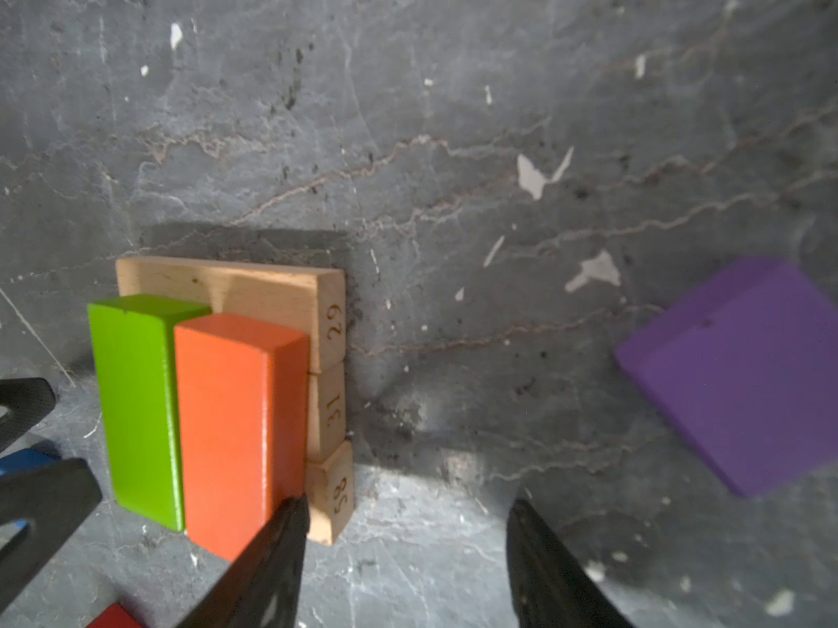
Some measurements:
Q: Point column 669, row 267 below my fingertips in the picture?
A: no
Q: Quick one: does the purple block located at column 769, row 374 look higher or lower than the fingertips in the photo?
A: higher
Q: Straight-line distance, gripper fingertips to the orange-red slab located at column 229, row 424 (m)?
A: 0.050 m
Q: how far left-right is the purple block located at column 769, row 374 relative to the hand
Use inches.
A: 2.4 in right
